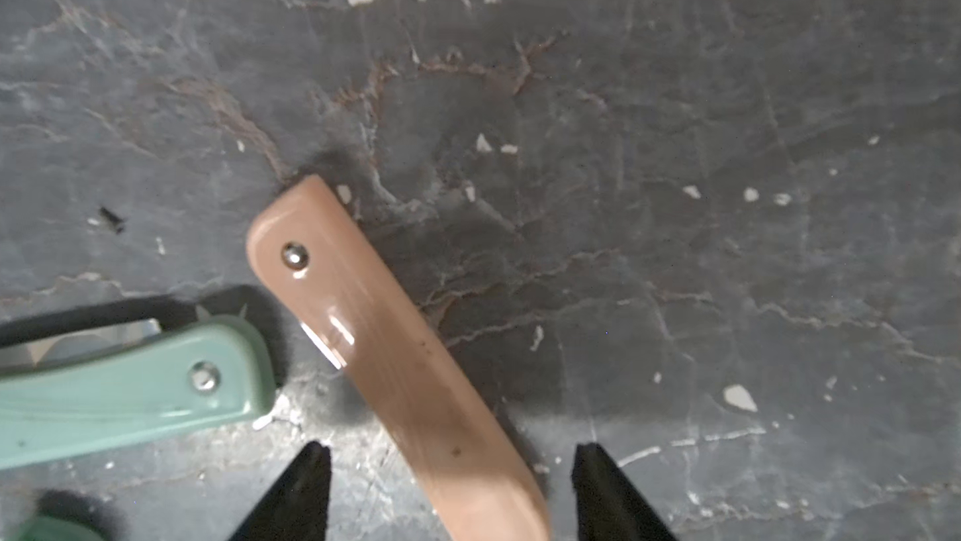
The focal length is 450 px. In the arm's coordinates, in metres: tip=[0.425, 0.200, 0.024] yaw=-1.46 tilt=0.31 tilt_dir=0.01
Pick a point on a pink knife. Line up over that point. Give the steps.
Pink knife: at (397, 374)
Going straight down, the gripper lands at: (460, 443)
Gap right in the image ~ -0.013 m
Gap up in the image ~ 0.016 m
Image right, in the arm's axes = (cos(yaw), sin(yaw)) = (cos(-1.46), sin(-1.46)) = (0.111, -0.994)
Image up, in the arm's axes = (-sin(yaw), cos(yaw)) = (0.994, 0.111)
Move = gap right * image right + gap up * image up = -0.013 * (0.111, -0.994) + 0.016 * (0.994, 0.111) = (0.014, 0.015) m
New position = tip + move = (0.425, 0.200) + (0.014, 0.015) = (0.439, 0.215) m
Length of the move = sqrt(0.014**2 + 0.015**2) = 0.021 m
Lined up to begin with (within 0.02 m)? 0.021 >= 0.02, so no
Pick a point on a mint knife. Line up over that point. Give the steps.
Mint knife: at (53, 407)
Going straight down, the gripper lands at: (460, 443)
Gap right in the image ~ -0.085 m
Gap up in the image ~ 0.011 m
Image right, in the arm's axes = (cos(yaw), sin(yaw)) = (cos(-1.46), sin(-1.46)) = (0.111, -0.994)
Image up, in the arm's axes = (-sin(yaw), cos(yaw)) = (0.994, 0.111)
Move = gap right * image right + gap up * image up = -0.085 * (0.111, -0.994) + 0.011 * (0.994, 0.111) = (0.001, 0.086) m
New position = tip + move = (0.425, 0.200) + (0.001, 0.086) = (0.426, 0.286) m
Length of the move = sqrt(0.001**2 + 0.086**2) = 0.086 m
Lined up to begin with (within 0.02 m)? 0.086 >= 0.02, so no
